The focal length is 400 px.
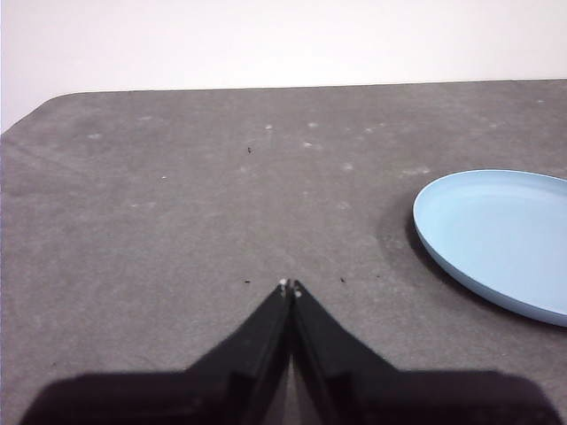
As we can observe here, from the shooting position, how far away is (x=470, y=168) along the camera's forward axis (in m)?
0.474

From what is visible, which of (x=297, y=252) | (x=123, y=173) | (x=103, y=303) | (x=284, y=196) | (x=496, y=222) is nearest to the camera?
(x=103, y=303)

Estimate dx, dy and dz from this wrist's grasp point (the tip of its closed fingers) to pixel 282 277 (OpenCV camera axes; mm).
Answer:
(-6, 23, 181)

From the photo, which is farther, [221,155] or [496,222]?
[221,155]

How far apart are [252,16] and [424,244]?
0.550 metres

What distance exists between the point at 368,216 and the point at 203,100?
427mm

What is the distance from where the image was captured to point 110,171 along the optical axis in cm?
46.6

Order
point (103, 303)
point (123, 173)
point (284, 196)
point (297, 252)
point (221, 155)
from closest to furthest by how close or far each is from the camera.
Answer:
point (103, 303) → point (297, 252) → point (284, 196) → point (123, 173) → point (221, 155)

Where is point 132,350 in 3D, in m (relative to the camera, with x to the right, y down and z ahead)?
(-0.100, 0.087, 0.256)

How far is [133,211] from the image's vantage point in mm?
394

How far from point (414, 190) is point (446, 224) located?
0.074 meters

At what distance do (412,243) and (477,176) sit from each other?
11.6 cm

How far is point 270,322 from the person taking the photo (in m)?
0.099

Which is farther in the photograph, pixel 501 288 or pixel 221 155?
pixel 221 155

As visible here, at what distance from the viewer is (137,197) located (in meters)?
0.416

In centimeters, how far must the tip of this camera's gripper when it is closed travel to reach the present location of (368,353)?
5.1

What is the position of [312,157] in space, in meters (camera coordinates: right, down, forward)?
(0.027, -0.070, 0.500)

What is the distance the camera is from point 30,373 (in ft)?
0.793

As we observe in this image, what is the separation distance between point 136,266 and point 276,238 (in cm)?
11.8

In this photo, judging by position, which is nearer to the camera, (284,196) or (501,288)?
(501,288)

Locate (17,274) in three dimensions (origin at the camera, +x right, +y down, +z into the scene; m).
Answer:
(-0.214, 0.048, 0.316)

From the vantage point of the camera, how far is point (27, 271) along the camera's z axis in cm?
31.9

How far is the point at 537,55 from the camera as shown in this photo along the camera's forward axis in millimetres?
774

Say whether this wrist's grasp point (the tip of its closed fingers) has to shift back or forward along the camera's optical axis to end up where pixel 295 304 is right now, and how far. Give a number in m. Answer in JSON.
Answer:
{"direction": "back", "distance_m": 0.022}

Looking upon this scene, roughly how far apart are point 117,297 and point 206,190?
0.162 meters

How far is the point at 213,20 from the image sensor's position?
0.692 meters

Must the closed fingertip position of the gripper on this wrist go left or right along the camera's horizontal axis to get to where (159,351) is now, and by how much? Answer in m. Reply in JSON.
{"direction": "left", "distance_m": 0.083}
